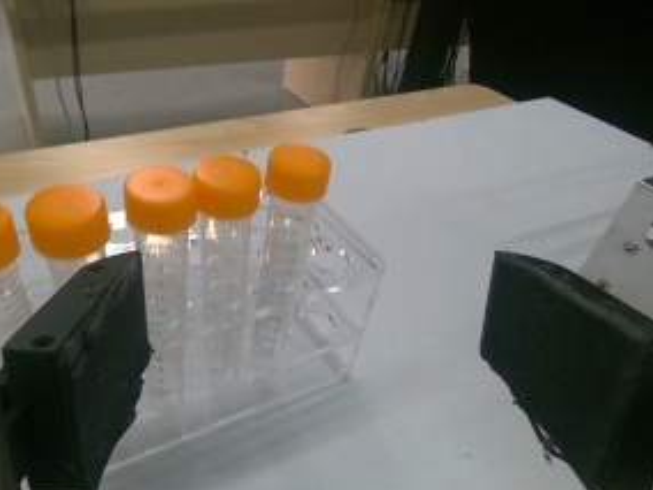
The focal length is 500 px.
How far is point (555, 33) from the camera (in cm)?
114.5
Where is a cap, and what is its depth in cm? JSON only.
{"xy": [65, 212], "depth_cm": 13.0}
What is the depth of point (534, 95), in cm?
124.7
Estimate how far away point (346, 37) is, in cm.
165.7
